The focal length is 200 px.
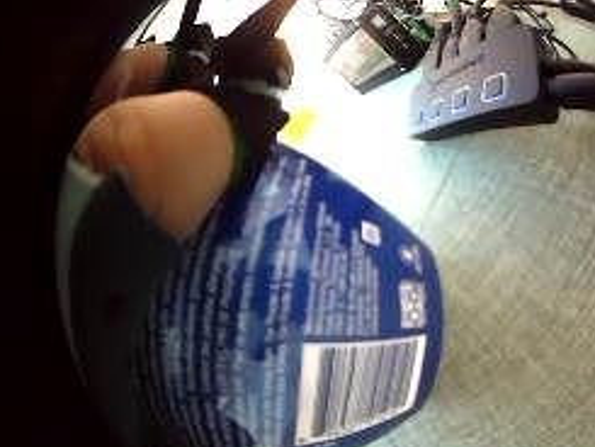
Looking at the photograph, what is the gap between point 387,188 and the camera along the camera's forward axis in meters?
0.131

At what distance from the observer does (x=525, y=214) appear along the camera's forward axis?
0.109 feet

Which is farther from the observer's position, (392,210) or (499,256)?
(392,210)

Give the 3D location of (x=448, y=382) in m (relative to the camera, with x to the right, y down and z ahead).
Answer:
(0.052, 0.064, 0.044)

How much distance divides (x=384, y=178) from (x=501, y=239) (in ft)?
0.343

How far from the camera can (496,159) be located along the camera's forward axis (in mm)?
47

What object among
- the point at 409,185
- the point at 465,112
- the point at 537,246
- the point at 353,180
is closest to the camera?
the point at 537,246

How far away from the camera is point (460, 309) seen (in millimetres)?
53

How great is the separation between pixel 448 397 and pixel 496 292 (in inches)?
1.89

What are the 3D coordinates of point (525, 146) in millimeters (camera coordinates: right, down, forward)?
(75, -31, 32)

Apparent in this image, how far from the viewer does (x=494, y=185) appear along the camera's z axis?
0.048m

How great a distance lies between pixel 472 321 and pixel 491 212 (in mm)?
44

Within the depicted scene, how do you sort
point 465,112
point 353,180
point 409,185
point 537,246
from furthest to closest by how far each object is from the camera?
point 353,180, point 409,185, point 465,112, point 537,246

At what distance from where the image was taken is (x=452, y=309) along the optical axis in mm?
57

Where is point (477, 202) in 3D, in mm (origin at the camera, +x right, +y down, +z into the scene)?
(71, -10, 57)

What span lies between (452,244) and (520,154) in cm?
4.9

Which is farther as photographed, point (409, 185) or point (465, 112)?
point (409, 185)

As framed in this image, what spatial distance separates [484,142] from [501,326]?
0.256 feet

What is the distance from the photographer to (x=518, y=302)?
31 mm

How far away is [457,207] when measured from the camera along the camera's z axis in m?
0.068

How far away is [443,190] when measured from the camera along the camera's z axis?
7.9 cm

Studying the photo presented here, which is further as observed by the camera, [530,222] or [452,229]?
[452,229]

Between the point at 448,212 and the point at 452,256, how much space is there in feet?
0.071
